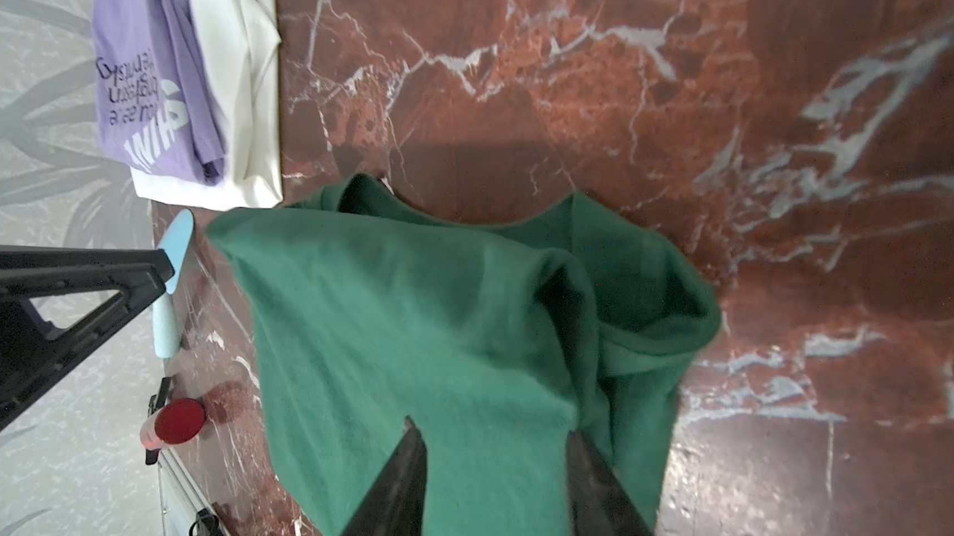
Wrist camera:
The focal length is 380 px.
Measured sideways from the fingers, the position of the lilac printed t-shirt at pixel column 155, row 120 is 28.1 centimeters left.
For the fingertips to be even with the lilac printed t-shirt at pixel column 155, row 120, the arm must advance 26.8 centimeters.
